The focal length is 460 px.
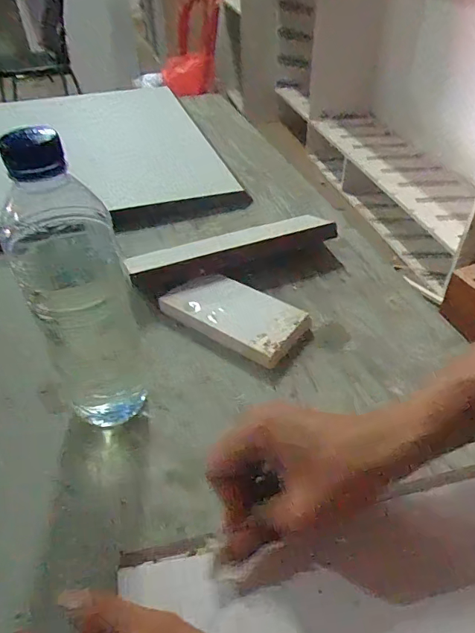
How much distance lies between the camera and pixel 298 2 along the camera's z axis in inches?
95.58

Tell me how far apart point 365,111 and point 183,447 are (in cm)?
232.0

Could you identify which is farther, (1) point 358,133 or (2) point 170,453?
(1) point 358,133

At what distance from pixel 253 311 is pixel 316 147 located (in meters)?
2.269

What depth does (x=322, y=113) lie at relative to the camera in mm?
2430

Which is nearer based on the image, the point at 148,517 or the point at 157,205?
the point at 148,517

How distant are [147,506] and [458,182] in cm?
194.5

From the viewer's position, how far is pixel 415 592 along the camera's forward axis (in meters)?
0.266

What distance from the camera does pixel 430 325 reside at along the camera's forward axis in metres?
0.454

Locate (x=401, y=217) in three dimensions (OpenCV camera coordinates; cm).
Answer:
(73.7, -44.3, 205.9)

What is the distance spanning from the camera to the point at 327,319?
0.467 meters

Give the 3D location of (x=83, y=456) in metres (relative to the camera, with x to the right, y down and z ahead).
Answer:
(-0.121, 0.111, 0.362)

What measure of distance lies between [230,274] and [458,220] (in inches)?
55.49

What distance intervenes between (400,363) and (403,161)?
6.084ft

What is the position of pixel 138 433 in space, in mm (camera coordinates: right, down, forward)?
(-81, 95, 373)

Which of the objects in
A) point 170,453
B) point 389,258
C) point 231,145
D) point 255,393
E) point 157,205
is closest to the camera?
point 170,453

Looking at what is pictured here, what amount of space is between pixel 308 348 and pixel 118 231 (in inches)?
12.50

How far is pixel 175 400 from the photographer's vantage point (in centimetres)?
40.0

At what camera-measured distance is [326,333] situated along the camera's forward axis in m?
0.451

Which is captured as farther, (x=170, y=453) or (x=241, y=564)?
(x=170, y=453)

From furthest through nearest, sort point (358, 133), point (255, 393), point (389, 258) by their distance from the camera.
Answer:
point (358, 133) > point (389, 258) > point (255, 393)

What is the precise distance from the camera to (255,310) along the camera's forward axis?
0.456 meters

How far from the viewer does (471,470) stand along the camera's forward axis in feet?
1.048
